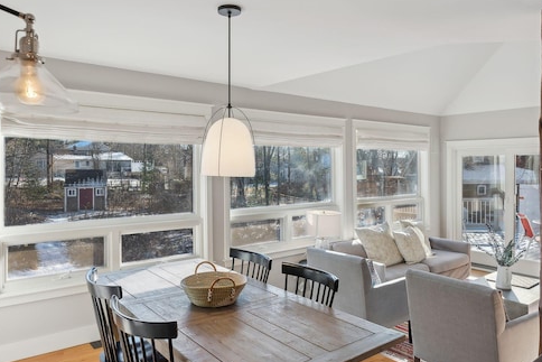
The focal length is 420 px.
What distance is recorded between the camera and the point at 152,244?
3.94 meters

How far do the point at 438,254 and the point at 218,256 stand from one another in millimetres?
2631

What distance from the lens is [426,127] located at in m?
6.40

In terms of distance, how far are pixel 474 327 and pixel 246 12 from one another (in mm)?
2330

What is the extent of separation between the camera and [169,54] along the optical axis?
3176 millimetres

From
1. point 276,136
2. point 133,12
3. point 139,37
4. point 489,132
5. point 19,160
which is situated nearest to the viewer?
point 133,12

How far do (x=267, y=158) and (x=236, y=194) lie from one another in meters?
0.58

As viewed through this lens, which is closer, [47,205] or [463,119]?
[47,205]

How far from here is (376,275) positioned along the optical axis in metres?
3.72

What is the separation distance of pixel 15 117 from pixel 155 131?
3.63ft

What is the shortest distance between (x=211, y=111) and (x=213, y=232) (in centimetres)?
122

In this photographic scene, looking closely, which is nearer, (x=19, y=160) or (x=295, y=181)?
(x=19, y=160)

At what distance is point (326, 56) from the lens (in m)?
3.26

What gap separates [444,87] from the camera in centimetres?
586

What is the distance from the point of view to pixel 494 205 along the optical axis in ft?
20.2

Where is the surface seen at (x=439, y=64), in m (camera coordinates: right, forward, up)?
(2.14, 5.26, 1.48)

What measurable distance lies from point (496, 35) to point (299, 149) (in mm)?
2712

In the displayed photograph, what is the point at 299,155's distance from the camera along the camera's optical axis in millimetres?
5088

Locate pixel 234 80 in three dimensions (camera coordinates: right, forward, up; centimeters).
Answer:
(-36, 406, 99)

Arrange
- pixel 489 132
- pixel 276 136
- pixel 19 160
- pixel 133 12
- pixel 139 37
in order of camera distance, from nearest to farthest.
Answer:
pixel 133 12 < pixel 139 37 < pixel 19 160 < pixel 276 136 < pixel 489 132

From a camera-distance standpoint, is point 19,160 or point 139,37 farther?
point 19,160

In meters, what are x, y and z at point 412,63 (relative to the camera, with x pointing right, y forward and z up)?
(1.72, 5.02, 1.43)

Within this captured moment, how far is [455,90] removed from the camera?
6038 mm
